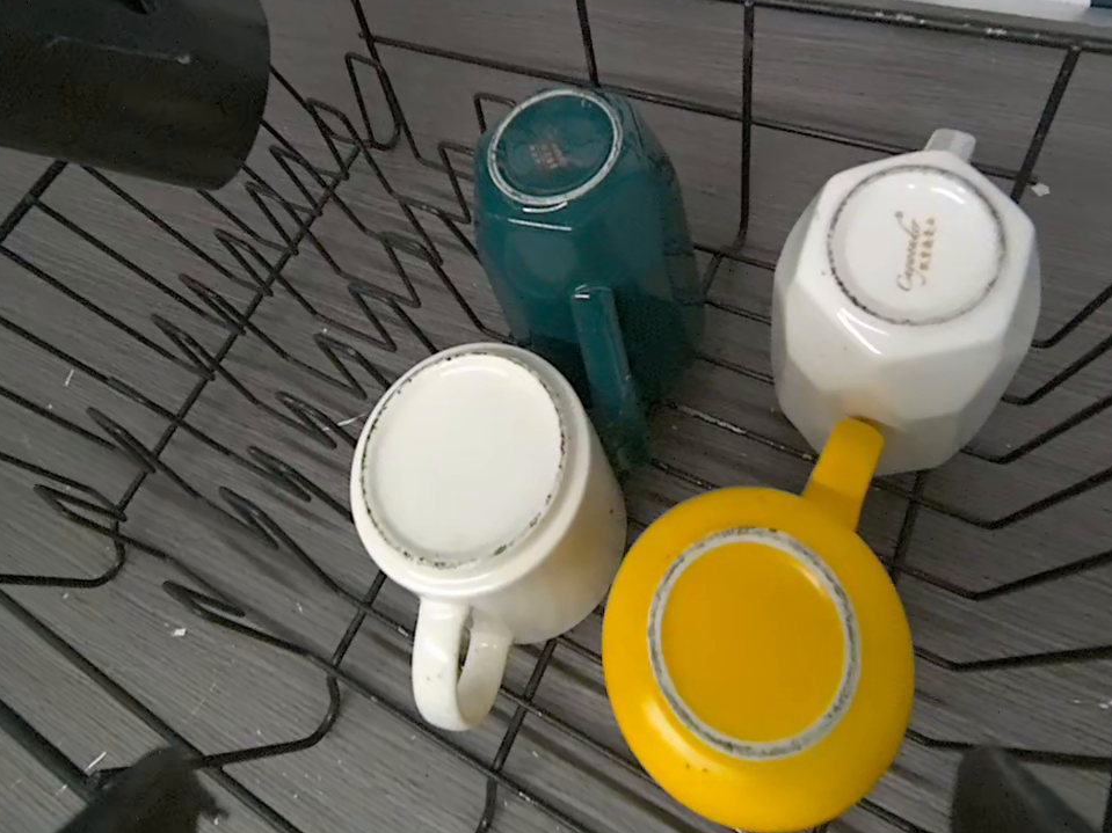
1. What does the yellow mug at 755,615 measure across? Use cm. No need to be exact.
~8 cm.
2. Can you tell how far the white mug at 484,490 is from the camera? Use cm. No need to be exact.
~25 cm.
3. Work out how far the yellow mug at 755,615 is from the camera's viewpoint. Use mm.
~197 mm.
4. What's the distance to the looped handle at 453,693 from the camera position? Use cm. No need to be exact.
~24 cm.
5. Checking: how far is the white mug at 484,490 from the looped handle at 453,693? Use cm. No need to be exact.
~6 cm.
